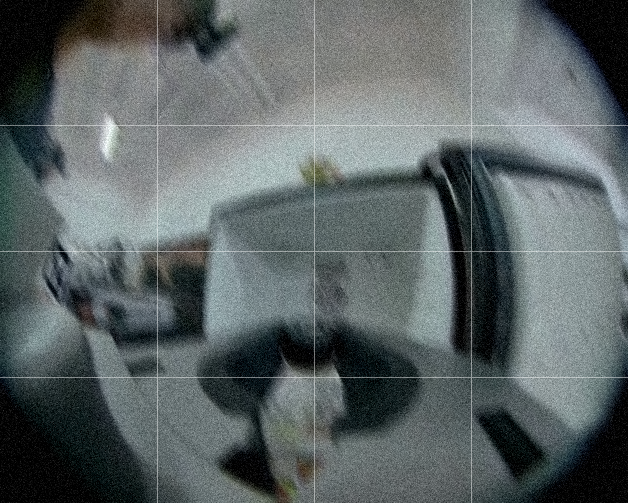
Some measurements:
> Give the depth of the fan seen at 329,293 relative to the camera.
14.5 inches
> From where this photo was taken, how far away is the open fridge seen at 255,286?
14.3 inches
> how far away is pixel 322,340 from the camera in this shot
3.3 inches
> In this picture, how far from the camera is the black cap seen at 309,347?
3.2 inches
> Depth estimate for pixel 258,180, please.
39.1 inches
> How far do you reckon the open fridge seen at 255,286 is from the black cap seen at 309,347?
12.6 inches
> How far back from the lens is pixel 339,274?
14.9 inches
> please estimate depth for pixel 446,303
4.9 inches
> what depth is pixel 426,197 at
6.3 inches
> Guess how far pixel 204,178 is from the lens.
53.0 inches
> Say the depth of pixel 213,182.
48.8 inches
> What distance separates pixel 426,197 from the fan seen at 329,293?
11.6 inches
